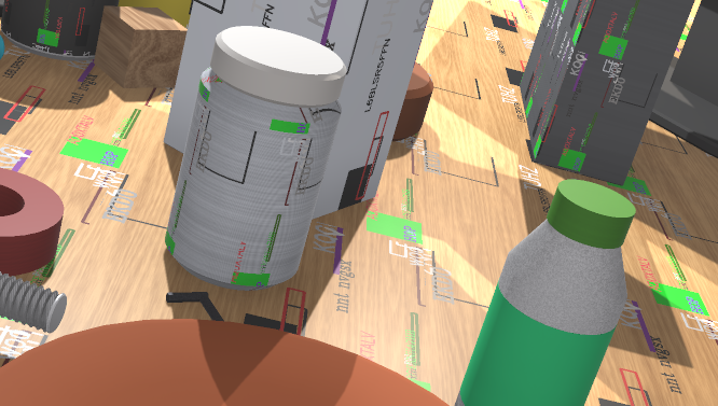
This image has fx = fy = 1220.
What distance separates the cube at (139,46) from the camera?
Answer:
71.6 centimetres.
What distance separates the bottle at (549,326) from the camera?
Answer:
44.5 centimetres.
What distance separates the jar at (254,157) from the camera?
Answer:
51.0 centimetres.
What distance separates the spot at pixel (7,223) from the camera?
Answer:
50.4 centimetres.
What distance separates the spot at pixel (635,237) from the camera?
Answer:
72.4 centimetres.
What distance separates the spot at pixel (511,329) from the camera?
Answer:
45.3 centimetres.
